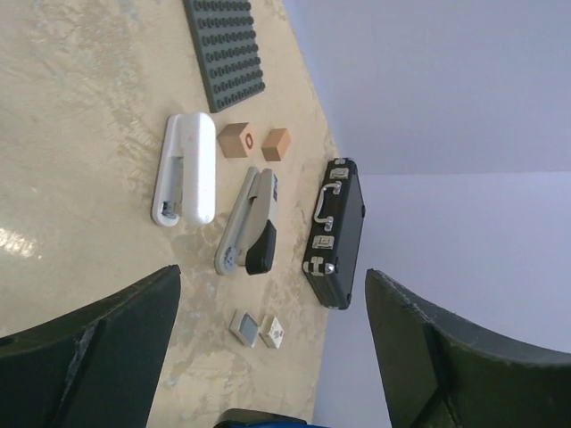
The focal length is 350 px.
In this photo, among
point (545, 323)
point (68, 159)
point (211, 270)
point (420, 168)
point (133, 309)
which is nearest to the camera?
point (133, 309)

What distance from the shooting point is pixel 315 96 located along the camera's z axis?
72.7 cm

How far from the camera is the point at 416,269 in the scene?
34.85 inches

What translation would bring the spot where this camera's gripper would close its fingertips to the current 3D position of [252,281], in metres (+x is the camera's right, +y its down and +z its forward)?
(-0.046, 0.067, 0.346)

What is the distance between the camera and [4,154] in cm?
20.0

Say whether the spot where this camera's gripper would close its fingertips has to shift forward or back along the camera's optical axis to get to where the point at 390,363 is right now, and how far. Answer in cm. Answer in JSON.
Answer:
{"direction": "back", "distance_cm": 3.7}

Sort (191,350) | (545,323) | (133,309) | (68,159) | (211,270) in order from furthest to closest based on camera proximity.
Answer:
1. (545,323)
2. (211,270)
3. (191,350)
4. (68,159)
5. (133,309)

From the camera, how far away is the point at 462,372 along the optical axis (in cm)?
6.6

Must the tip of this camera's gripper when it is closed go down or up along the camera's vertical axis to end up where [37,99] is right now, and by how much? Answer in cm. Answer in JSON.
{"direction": "up", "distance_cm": 9.8}

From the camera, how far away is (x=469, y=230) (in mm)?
883

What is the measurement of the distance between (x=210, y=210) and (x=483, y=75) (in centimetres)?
61.4

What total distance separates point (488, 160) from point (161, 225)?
85.1 cm

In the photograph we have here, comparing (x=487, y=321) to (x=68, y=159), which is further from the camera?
(x=487, y=321)

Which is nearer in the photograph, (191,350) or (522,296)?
(191,350)

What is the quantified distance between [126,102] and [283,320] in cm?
44.1

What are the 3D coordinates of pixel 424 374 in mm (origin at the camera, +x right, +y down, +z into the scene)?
(32, 38, 84)

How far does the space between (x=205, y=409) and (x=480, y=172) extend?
0.878 m

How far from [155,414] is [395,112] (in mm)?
725

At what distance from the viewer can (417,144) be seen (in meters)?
0.874

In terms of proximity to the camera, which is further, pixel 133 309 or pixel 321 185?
pixel 321 185

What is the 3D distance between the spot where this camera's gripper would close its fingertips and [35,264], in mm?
169

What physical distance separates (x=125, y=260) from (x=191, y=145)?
0.112 meters

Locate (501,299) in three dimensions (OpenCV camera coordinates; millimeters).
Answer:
(487, 190, 796)

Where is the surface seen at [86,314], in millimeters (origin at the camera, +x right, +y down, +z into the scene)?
(-53, 25, 90)

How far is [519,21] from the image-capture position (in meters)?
0.549

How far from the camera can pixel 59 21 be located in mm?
227

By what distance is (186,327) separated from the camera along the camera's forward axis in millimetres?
360
